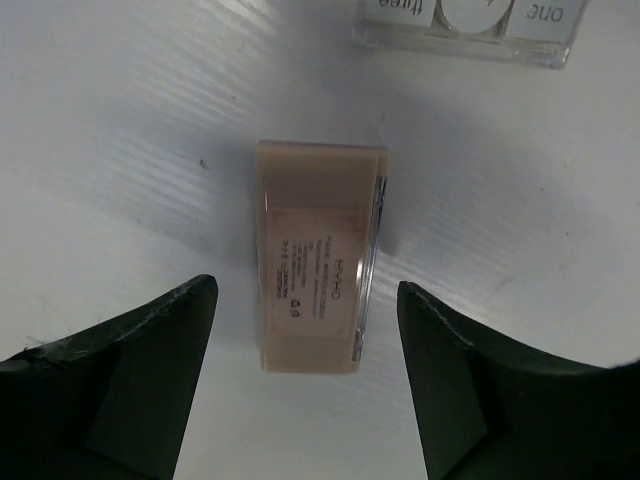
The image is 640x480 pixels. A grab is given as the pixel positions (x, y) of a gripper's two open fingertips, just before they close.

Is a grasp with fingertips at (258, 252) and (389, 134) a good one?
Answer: No

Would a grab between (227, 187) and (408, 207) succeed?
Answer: Yes

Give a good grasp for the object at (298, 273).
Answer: [[216, 258], [409, 280]]

